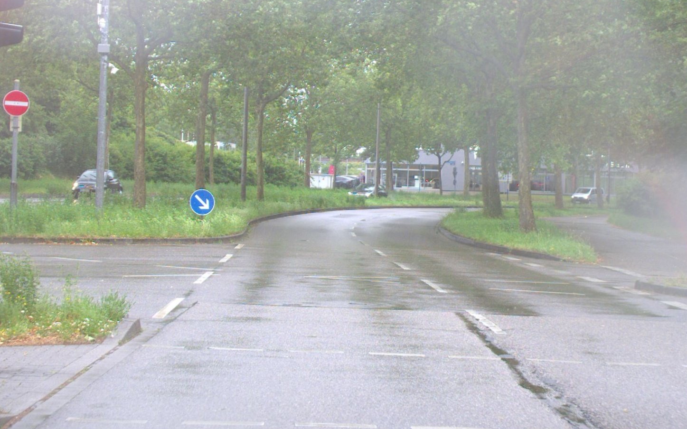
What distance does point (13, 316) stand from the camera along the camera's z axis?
1499cm

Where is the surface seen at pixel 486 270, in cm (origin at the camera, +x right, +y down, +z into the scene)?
(257, 99, 2909)

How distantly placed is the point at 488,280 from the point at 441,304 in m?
5.53

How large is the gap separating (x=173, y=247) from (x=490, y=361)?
63.5 ft

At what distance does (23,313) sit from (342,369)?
3.50 metres

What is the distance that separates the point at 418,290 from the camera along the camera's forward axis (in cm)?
2257

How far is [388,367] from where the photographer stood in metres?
13.3

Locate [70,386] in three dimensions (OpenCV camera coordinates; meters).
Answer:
(-1.95, 1.22, 11.66)

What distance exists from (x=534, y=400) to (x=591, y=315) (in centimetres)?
797

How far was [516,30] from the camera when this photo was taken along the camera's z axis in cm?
5003

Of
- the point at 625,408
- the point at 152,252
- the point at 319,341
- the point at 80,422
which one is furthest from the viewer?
the point at 152,252

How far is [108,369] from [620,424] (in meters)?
4.07

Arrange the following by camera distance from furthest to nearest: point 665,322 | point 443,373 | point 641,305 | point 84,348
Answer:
point 641,305
point 665,322
point 84,348
point 443,373

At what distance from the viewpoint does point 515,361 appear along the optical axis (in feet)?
46.8

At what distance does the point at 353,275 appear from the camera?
25.5 meters

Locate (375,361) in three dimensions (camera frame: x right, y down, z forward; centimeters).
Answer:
(27, 122, 1362)

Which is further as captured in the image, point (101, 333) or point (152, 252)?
point (152, 252)

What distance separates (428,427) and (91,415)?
2147 millimetres

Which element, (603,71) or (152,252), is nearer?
(152,252)

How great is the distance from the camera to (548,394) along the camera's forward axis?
1237 centimetres

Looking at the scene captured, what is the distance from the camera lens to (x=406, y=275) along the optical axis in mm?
25861

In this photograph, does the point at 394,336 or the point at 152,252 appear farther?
the point at 152,252

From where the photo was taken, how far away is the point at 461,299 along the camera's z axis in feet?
69.1
